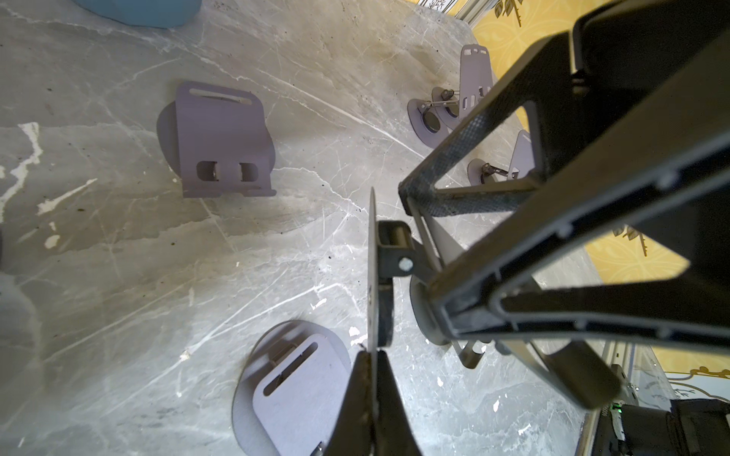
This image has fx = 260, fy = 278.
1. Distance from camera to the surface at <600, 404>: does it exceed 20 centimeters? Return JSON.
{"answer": false}
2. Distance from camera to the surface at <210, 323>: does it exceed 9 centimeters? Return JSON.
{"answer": true}
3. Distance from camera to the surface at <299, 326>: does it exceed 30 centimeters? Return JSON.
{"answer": false}
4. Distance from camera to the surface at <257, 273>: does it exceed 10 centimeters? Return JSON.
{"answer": true}
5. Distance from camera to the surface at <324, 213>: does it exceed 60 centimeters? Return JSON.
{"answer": false}
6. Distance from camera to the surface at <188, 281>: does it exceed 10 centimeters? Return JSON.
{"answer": true}
